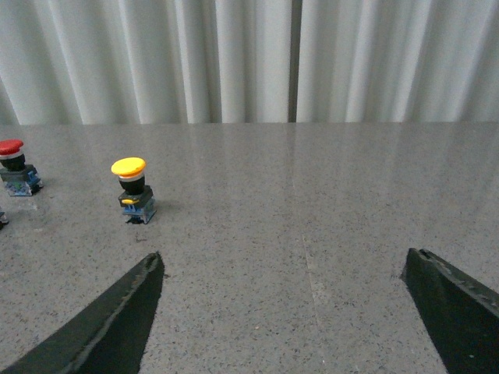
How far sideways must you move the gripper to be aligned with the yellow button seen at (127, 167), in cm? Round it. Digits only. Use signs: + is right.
-15
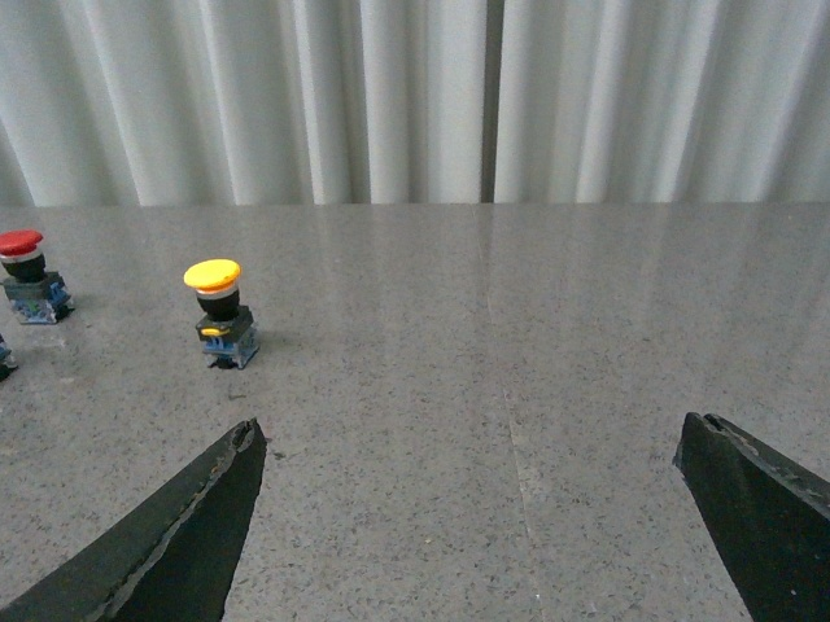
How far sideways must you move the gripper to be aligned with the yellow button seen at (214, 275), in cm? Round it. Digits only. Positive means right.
-15
